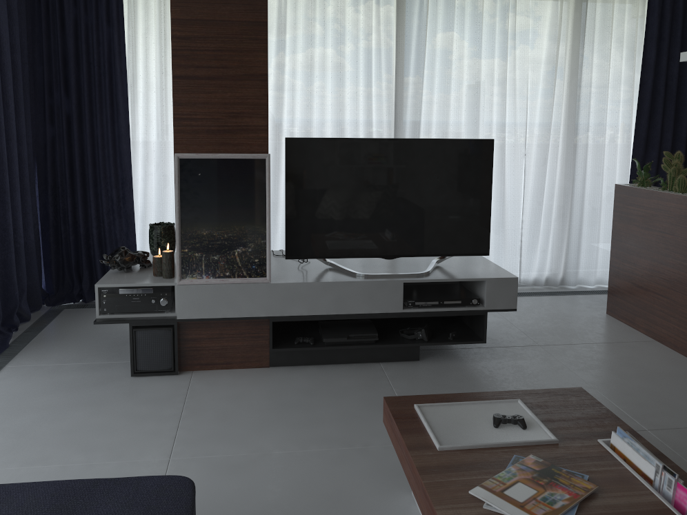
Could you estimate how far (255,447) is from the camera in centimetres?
267

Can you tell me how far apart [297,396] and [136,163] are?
2.44 meters

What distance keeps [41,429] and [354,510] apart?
1.49 metres

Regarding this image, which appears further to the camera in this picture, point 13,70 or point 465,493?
point 13,70

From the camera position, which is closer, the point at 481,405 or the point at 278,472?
the point at 481,405

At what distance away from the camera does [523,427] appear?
83.4 inches

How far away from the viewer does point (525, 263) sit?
5.19m

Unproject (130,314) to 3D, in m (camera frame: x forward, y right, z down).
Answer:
(3.33, -1.15, 0.31)

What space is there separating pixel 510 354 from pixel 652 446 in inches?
67.5

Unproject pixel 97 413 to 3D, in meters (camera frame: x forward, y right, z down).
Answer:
(2.94, -1.16, 0.73)

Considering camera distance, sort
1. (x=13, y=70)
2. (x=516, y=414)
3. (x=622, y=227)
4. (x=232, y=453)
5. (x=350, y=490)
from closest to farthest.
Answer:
(x=516, y=414)
(x=350, y=490)
(x=232, y=453)
(x=13, y=70)
(x=622, y=227)

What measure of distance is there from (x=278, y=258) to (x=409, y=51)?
6.64ft

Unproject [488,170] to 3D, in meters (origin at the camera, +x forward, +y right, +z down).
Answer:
(3.59, 0.86, -0.52)

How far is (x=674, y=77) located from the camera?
4.94 m

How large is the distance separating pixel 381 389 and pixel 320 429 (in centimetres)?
52

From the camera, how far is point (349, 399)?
10.3 feet

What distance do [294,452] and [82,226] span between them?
277 centimetres

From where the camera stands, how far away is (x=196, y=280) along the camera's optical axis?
329 cm

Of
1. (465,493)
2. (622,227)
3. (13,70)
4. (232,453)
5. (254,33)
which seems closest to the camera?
(465,493)

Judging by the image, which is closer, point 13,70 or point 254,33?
point 254,33

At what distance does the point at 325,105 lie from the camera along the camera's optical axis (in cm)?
470

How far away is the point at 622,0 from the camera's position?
4.81 metres

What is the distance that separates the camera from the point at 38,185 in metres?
4.46
